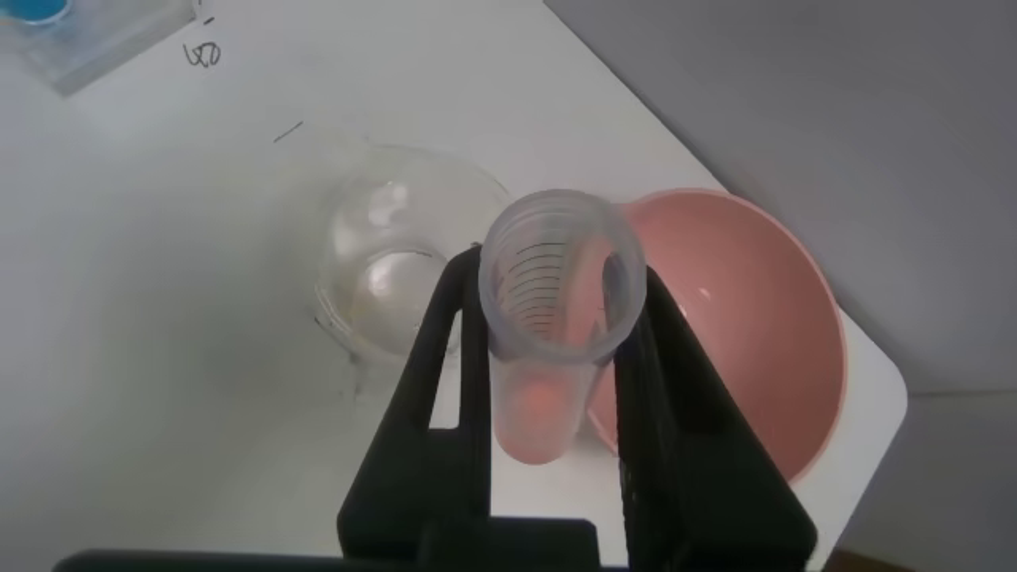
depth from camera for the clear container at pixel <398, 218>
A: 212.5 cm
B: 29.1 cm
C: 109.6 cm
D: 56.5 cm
B
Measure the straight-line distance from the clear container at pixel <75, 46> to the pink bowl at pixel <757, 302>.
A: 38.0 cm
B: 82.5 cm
A
